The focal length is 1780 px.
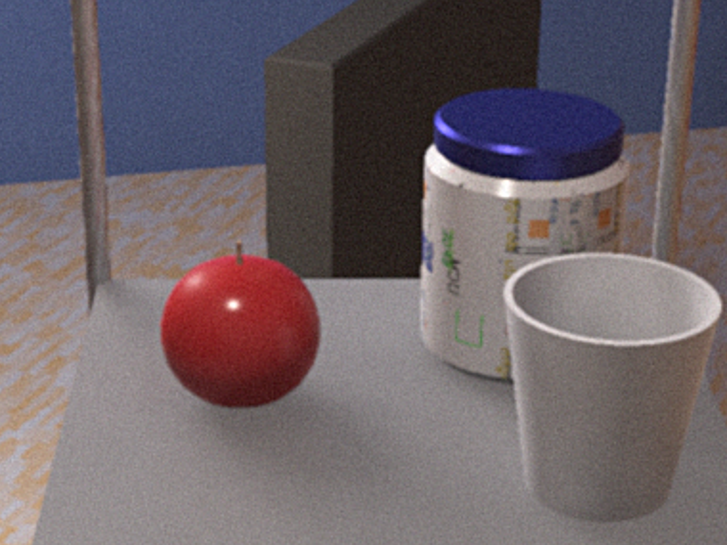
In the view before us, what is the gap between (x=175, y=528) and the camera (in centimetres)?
66.8

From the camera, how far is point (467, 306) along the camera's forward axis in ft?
2.507

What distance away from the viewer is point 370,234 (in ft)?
6.699

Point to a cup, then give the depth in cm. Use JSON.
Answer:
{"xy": [605, 392], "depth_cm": 64.3}

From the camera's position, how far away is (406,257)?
2.174m

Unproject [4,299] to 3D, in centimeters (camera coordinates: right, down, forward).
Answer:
(-59.2, 4.4, 293.5)

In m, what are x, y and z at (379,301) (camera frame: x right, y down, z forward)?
(0.008, 0.014, 0.854)

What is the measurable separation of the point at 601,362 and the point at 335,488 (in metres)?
0.125

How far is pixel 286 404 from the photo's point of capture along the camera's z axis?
29.84 inches

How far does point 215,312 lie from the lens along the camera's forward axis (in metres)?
0.720

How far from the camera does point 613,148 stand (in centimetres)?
74.8

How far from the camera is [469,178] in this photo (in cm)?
74.5
